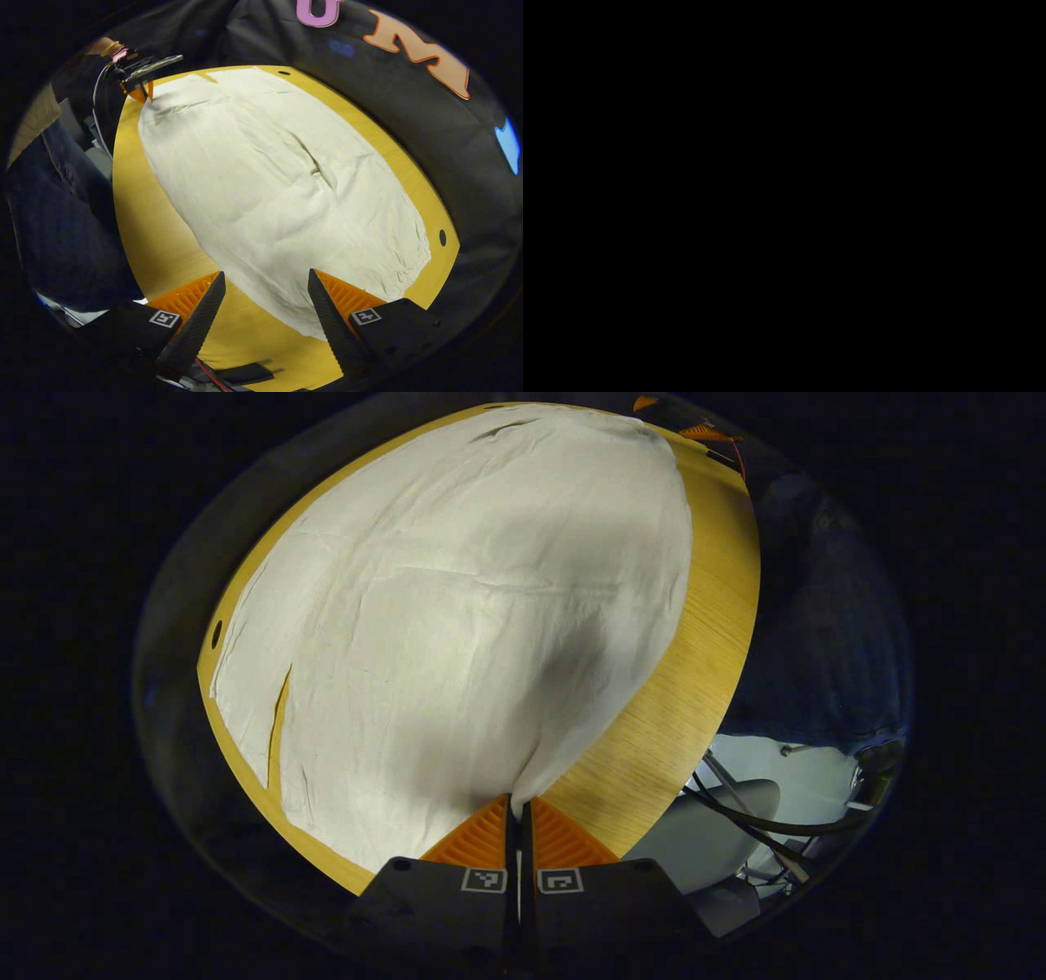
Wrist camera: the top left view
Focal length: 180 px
The z-distance from the camera to the trousers at (271, 185) is 24.9 centimeters.
The real-world distance between the table at (156, 217) and point (347, 227) is approximately 27.1 centimeters.
The vector from the trousers at (271, 185) to point (213, 164) has a length of 9.4 centimeters.
Looking through the camera, the table at (156, 217) is about 20.6 centimeters away.
Between point (347, 227) and point (325, 98), the one that lies farther from the camera is point (325, 98).
In this image, the depth of point (198, 219) is roughly 21.2 centimeters.
